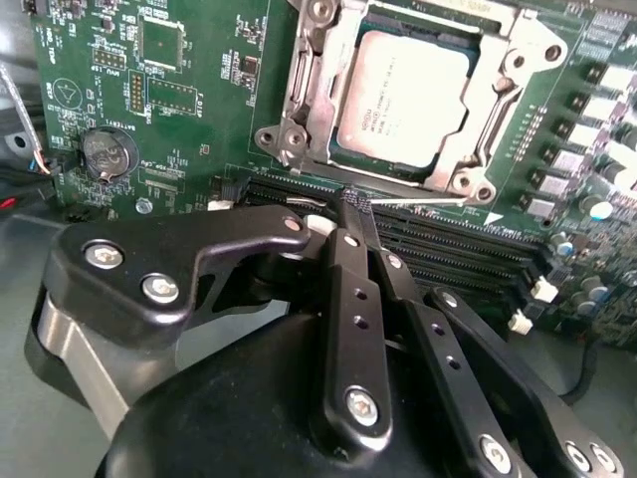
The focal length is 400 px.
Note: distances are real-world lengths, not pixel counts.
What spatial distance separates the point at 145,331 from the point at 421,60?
121 mm

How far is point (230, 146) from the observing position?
0.549 feet

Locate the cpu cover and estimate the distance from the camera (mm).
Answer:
(300,95), 147 mm

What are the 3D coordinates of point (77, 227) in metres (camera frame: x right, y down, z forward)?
(-0.048, -0.002, 0.078)

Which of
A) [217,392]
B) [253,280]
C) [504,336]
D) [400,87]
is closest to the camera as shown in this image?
[217,392]

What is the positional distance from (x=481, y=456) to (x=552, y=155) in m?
0.128

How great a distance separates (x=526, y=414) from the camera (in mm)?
90

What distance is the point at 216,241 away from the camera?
94 millimetres

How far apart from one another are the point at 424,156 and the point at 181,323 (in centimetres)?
11.4

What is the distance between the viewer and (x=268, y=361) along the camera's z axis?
0.075 metres

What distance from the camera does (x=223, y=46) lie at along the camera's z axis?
14.7 cm

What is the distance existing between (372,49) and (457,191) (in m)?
0.065

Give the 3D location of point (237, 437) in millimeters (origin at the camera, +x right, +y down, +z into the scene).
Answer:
(-12, 30, 59)

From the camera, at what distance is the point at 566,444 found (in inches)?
3.17

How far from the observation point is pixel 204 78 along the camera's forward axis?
0.504ft

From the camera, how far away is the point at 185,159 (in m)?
0.172

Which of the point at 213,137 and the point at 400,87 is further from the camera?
the point at 213,137

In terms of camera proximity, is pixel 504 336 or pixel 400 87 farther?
pixel 504 336

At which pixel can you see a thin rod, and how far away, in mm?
(423, 202), 171 mm
